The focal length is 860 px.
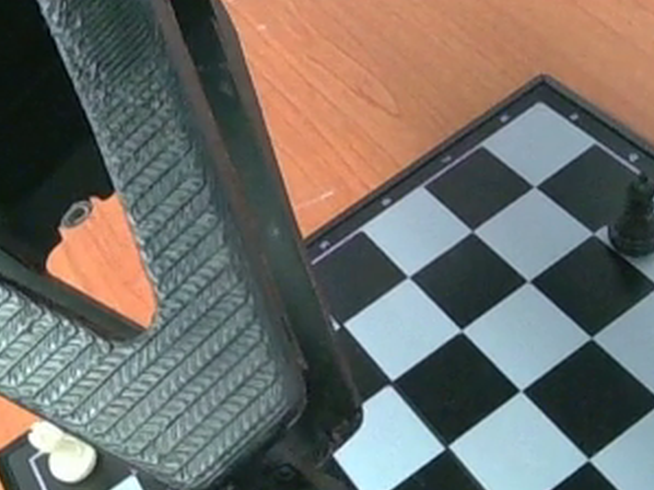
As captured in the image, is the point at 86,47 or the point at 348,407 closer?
the point at 86,47

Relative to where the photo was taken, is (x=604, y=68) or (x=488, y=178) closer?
(x=488, y=178)

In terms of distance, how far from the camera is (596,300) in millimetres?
313

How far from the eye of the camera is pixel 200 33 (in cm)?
12.3

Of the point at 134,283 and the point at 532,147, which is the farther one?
the point at 134,283

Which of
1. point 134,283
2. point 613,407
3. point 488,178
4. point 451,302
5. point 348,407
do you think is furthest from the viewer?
point 134,283

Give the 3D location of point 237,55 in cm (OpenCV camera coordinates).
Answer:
(-1.4, -2.9, 12.9)

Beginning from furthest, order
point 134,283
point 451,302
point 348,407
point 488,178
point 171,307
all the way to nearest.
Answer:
point 134,283 → point 488,178 → point 451,302 → point 348,407 → point 171,307

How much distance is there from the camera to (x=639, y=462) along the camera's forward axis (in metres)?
0.277

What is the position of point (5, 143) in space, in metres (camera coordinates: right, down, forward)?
(-0.049, -0.016, 0.128)

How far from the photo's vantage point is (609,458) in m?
0.280

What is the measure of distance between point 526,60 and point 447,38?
0.043 m

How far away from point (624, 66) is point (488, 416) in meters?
0.187

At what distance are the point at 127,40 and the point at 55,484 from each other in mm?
274

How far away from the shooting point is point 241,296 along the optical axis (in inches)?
3.15

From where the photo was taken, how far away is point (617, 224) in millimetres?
318

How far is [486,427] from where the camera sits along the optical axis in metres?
0.294

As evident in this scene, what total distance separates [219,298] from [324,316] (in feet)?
0.097

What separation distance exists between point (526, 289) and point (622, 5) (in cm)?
17.5

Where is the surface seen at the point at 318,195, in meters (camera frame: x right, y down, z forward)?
(-0.004, -0.022, 0.390)

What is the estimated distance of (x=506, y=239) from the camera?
0.336 metres

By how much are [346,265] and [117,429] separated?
0.267 meters

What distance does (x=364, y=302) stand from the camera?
0.333 m
